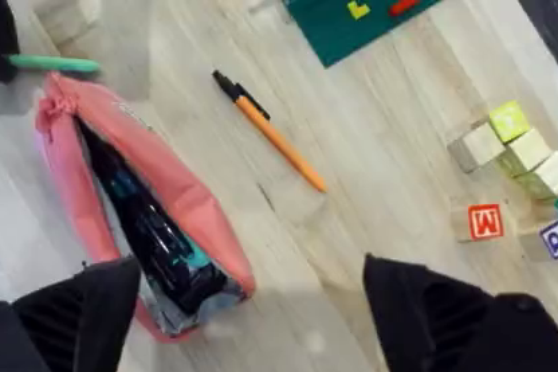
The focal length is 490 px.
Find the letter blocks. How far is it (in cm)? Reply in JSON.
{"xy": [525, 149], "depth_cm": 43.9}
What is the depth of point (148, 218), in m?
0.401
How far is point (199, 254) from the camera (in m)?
0.407
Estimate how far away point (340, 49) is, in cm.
45.9
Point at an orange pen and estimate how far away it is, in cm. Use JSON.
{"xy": [279, 141], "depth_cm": 44.3}
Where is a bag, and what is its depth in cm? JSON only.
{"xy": [196, 207], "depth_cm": 35.9}
